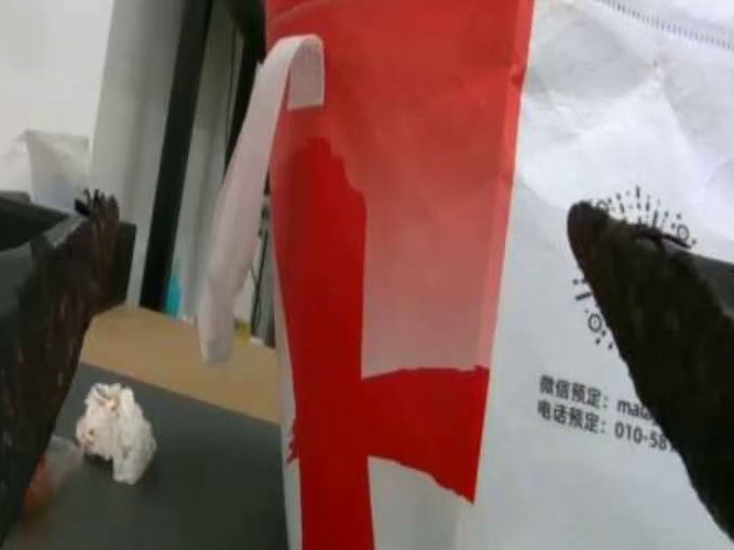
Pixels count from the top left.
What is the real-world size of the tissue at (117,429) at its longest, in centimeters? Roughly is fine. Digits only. 7
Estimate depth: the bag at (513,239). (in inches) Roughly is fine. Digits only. 7
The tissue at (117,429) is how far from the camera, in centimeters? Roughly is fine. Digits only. 42
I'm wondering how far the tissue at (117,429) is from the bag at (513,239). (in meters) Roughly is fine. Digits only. 0.34
